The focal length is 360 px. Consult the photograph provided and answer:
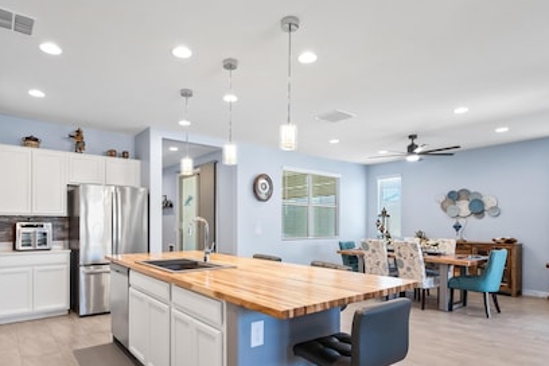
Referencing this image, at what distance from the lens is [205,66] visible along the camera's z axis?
330 centimetres

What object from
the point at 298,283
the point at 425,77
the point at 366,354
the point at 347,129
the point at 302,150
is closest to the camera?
the point at 366,354

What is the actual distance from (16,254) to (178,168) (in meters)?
4.10

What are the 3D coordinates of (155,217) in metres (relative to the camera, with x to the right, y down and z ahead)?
(-1.74, 0.51, 5.09)

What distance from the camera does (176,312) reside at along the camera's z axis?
2173 mm

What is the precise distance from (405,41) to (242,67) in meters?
1.34

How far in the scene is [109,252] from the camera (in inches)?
178

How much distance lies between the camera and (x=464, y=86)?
3915mm

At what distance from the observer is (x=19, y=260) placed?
4.01m

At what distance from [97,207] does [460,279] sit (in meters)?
4.99

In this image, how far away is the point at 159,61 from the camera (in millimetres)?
3174

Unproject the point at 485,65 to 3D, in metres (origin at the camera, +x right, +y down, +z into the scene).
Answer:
(1.84, -1.01, 3.43)

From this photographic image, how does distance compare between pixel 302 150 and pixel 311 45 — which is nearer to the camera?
pixel 311 45

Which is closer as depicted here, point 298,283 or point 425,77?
point 298,283

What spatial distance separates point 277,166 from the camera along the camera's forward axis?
269 inches

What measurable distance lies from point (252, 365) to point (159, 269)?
1.12m

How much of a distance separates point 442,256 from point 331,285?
4.05m

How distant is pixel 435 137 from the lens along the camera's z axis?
6125 mm

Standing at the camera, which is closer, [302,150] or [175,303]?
[175,303]

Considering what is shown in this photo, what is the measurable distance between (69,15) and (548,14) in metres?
3.20

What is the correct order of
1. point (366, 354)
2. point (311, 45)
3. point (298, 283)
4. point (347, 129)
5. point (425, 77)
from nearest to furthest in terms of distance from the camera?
point (366, 354)
point (298, 283)
point (311, 45)
point (425, 77)
point (347, 129)

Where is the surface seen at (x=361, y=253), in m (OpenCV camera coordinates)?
(1.41, 1.19, 5.89)

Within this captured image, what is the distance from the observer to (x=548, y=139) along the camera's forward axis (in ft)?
20.6
